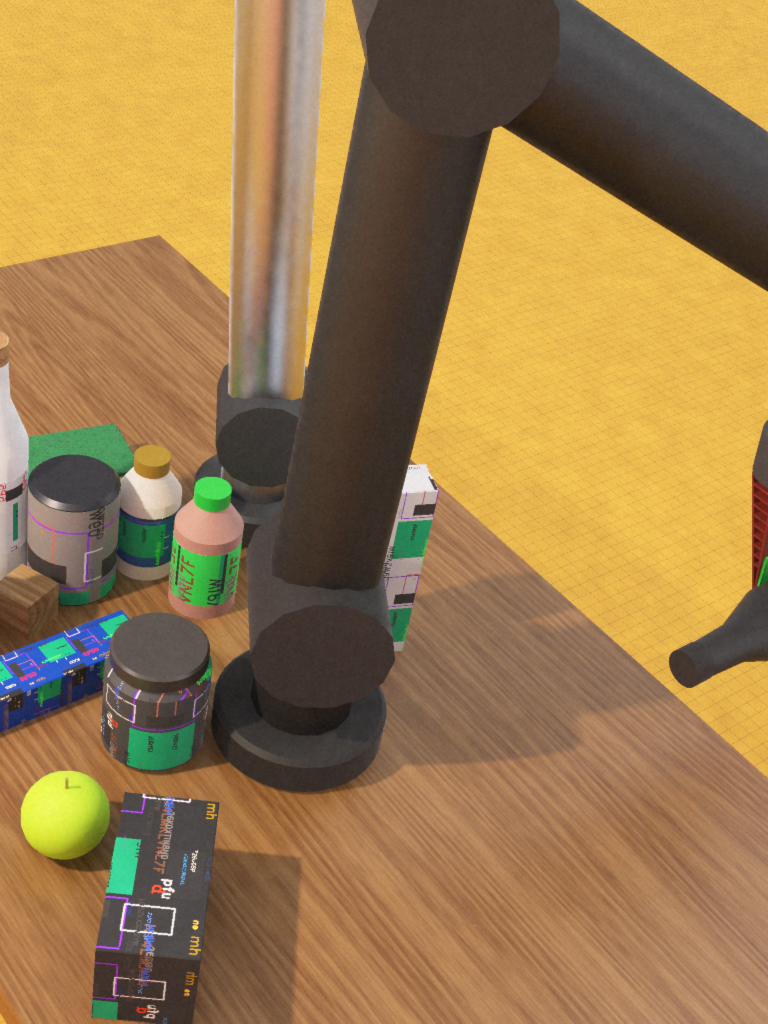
**Question:** please estimate depth for the box at (155, 910)
I need it in inches. Leave out the unit.
**Answer:** 36.1

**Question:** How far away from the viewer does the jar at (156, 691) sit (inches)? Leave out the unit.
**Answer:** 41.1

**Question:** How far into the scene is the block at (27, 601), counting from the camera (inches)? Leave out the unit.
**Answer:** 45.9

**Question:** The bottle at (206, 552) and the surface at (726, 133): which of them is farther from the lens?
**Answer:** bottle at (206, 552)

